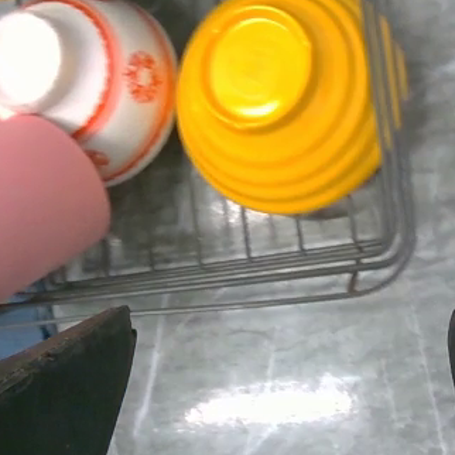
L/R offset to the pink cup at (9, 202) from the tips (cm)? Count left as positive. 12.8
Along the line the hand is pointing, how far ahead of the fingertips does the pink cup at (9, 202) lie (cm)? 9.2
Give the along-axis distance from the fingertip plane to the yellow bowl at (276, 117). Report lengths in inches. 4.9
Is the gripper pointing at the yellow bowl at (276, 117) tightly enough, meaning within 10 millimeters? nope
